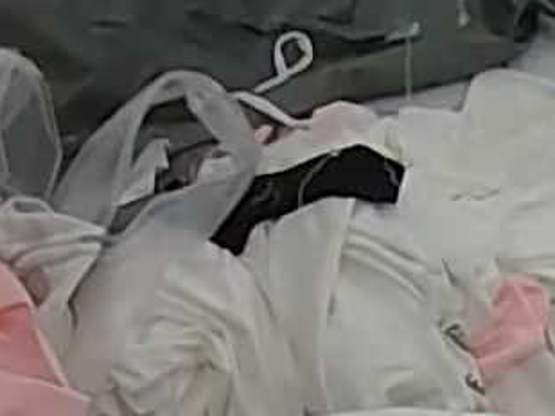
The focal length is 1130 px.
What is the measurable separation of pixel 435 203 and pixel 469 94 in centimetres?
36.4

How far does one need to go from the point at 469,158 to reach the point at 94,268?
0.520 meters

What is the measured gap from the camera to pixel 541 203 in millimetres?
1084

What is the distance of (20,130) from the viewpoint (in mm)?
1060

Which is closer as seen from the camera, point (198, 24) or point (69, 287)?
point (69, 287)

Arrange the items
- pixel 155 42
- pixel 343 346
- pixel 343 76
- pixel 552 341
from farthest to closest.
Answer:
pixel 343 76 > pixel 155 42 > pixel 552 341 > pixel 343 346

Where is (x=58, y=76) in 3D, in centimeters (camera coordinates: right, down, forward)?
(-22.8, -13.8, 117.7)

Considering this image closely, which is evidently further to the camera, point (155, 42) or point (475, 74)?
point (475, 74)

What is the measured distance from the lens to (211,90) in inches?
39.92

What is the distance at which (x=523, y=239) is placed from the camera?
101.7cm

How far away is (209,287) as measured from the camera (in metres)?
0.926

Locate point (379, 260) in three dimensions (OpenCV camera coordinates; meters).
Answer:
(0.082, 0.043, 0.925)

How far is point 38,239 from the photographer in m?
0.923

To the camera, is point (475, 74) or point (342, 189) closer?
point (342, 189)

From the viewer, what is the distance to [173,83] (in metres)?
1.035

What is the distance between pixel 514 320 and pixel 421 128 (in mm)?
390

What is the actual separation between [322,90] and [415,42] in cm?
13.0

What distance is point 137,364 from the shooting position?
0.861m

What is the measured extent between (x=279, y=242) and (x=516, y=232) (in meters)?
0.227

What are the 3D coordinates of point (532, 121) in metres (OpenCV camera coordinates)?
(0.281, -0.096, 1.285)

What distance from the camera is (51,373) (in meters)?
0.830

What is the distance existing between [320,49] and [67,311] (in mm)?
636

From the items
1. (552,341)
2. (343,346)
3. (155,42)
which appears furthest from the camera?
(155,42)
